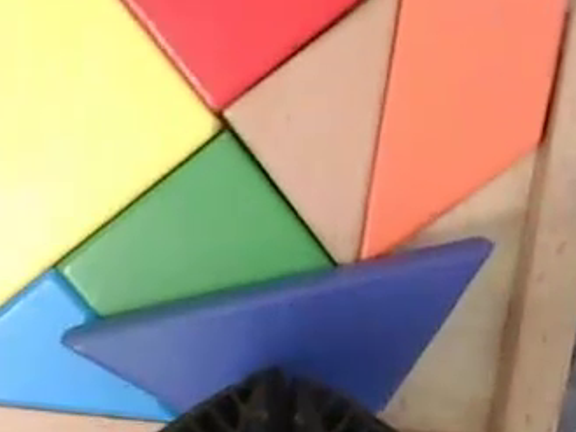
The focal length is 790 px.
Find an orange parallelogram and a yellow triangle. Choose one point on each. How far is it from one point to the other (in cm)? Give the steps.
Orange parallelogram: at (475, 63), depth ≈ 12.4 cm
Yellow triangle: at (13, 116), depth ≈ 12.6 cm
Difference across the image ≈ 7.3 cm
Depth difference = 12.6 - 12.4 = 0.2 cm
Straight-line distance = √(difference across the image² + depth difference²) = √(7.3² + 0.2²) = 7.3 cm
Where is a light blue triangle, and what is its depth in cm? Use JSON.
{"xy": [13, 361], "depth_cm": 13.4}
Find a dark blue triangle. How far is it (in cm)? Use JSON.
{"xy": [293, 327], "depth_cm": 12.6}
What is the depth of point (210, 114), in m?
0.13
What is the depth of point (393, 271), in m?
0.12
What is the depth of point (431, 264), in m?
0.12
